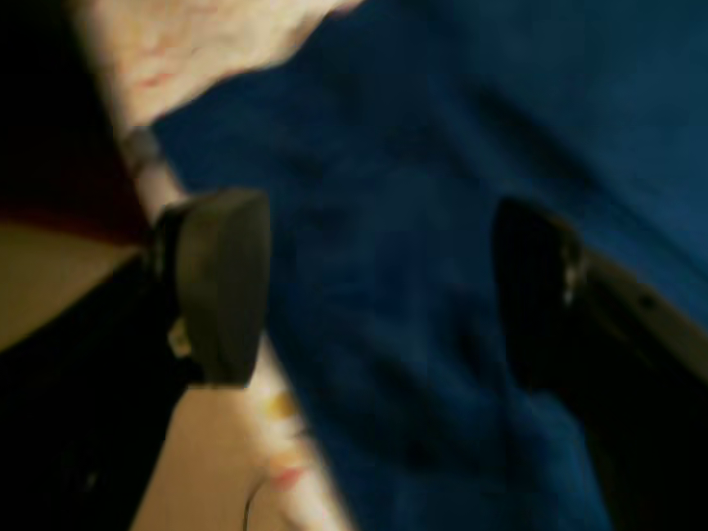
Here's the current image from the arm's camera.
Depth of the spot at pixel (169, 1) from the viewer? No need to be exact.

~0.26 m

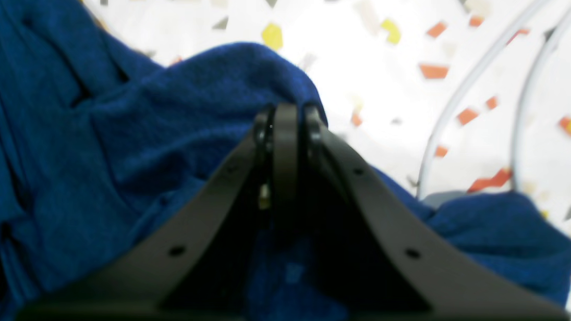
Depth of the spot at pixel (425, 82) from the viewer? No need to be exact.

~0.13 m

